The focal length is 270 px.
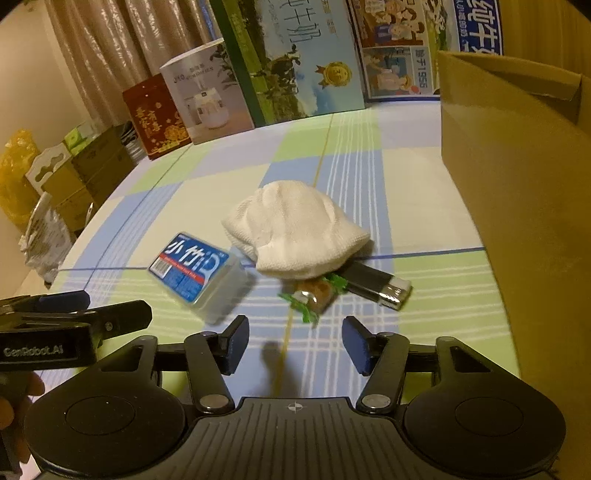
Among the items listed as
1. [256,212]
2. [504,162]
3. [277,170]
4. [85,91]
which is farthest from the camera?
[85,91]

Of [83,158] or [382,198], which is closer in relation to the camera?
[382,198]

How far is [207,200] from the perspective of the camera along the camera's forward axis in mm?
336

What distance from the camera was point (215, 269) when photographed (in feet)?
0.66

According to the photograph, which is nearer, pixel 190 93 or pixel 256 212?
pixel 256 212

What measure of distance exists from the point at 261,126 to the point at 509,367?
50.0 centimetres

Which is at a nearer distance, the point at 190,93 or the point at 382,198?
the point at 382,198

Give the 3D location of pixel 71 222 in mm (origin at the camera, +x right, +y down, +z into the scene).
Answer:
(-991, -147, 919)

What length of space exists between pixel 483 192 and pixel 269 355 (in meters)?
0.20

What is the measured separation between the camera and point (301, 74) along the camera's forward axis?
386 mm

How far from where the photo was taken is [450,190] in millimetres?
239

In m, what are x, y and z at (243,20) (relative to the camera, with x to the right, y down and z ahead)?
(-0.082, -0.371, 0.313)

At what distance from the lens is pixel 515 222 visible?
0.409 ft

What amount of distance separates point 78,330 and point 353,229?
0.19 metres

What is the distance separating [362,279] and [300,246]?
49 millimetres

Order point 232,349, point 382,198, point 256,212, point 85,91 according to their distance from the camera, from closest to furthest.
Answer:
point 232,349
point 256,212
point 382,198
point 85,91

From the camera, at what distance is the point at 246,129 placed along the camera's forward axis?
0.47 m

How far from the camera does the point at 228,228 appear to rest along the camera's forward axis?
0.739ft

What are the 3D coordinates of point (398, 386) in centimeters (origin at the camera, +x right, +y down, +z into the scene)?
(2.7, 3.4, 6.3)

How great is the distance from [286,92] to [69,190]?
3.290ft

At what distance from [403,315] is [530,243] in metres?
0.10

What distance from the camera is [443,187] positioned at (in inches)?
9.65

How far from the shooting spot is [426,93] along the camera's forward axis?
39.9cm
